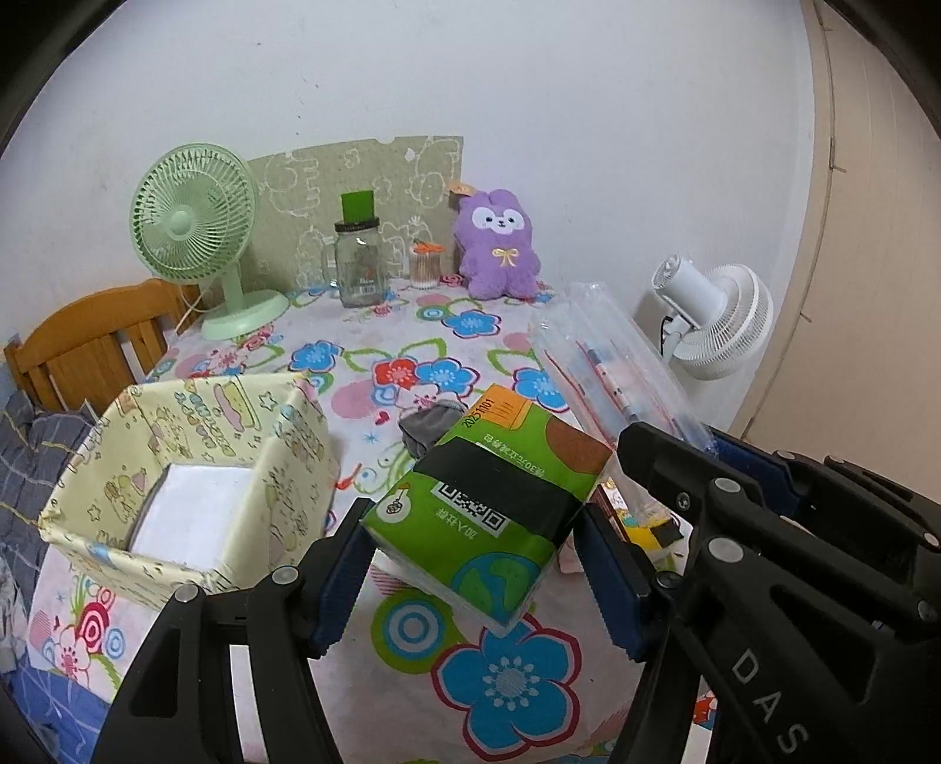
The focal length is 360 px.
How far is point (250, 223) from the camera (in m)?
0.39
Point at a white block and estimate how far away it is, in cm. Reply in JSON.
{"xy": [194, 512], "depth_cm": 22.5}
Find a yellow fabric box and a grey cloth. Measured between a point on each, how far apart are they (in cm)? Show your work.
Yellow fabric box: pixel (194, 471), depth ≈ 25.3 cm
Grey cloth: pixel (427, 426), depth ≈ 27.7 cm
Difference across the image ≈ 22.1 cm
Depth difference = 27.7 - 25.3 = 2.4 cm
Total distance = sqrt(difference across the image^2 + depth difference^2) = sqrt(22.1^2 + 2.4^2) = 22.2 cm
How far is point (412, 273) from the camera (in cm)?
60.6
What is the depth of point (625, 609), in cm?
6.8
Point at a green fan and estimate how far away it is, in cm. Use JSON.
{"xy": [197, 235], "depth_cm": 33.7}
